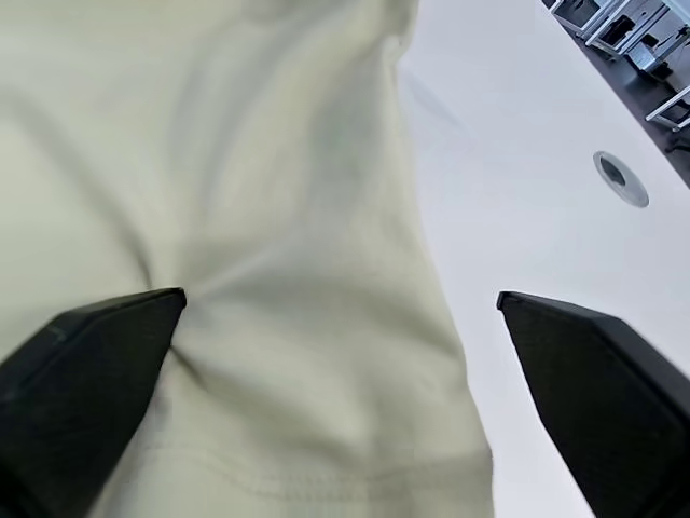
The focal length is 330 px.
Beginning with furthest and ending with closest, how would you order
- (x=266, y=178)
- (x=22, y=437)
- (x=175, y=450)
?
(x=266, y=178)
(x=175, y=450)
(x=22, y=437)

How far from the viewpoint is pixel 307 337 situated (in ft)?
0.309

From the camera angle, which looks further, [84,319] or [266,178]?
[266,178]

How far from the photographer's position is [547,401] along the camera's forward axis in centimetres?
7.7

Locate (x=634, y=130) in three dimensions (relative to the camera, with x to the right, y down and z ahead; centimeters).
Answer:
(30.6, -15.5, 34.3)

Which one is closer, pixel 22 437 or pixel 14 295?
pixel 22 437

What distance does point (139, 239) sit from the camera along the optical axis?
0.330 feet

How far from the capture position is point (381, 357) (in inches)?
3.72

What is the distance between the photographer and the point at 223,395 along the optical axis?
0.085m

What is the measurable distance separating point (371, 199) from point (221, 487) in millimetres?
91

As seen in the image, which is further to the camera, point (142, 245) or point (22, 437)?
point (142, 245)

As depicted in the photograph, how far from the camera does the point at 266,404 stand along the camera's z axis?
0.284 feet

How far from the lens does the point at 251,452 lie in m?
0.083

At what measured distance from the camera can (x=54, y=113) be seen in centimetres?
10.7

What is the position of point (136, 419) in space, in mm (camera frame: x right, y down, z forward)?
(-49, 33, 76)

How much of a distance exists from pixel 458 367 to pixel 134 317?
0.087m

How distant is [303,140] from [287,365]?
86 mm

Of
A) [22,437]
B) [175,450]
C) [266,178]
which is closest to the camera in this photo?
[22,437]

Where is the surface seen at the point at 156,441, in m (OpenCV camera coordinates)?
(-0.045, 0.039, 0.078)

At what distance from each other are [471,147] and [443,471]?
17.9 centimetres

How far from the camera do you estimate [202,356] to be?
87 millimetres

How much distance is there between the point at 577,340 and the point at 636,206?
272 millimetres
